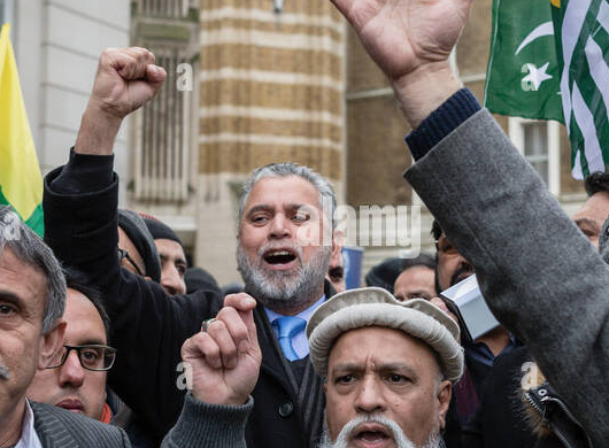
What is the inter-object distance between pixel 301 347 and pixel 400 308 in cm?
114

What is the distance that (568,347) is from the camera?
170 cm

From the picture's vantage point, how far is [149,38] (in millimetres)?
23450

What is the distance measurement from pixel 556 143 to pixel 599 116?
1950 centimetres

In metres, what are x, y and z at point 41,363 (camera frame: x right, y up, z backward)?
(-0.65, -0.35, -2.52)

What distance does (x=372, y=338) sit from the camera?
2.75 meters

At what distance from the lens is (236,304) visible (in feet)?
7.44

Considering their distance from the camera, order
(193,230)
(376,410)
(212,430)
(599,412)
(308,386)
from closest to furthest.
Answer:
(599,412) → (212,430) → (376,410) → (308,386) → (193,230)

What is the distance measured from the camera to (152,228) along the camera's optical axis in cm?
556

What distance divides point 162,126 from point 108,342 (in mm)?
19612

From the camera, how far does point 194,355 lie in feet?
7.32

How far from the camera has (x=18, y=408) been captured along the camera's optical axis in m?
2.22

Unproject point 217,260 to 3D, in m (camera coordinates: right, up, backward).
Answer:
(-1.99, -0.85, -23.62)

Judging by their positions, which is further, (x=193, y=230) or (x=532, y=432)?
(x=193, y=230)

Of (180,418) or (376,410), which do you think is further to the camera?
(376,410)

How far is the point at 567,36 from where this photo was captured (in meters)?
4.55

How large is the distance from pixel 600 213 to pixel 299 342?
1.33 meters

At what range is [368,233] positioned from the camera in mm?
26554

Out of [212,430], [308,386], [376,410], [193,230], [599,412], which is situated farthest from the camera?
[193,230]

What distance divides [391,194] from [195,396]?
81.3 feet

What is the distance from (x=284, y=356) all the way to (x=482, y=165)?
2011 millimetres

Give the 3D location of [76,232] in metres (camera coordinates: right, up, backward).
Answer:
(-0.73, -0.03, -3.30)

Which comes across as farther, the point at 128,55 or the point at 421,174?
the point at 128,55
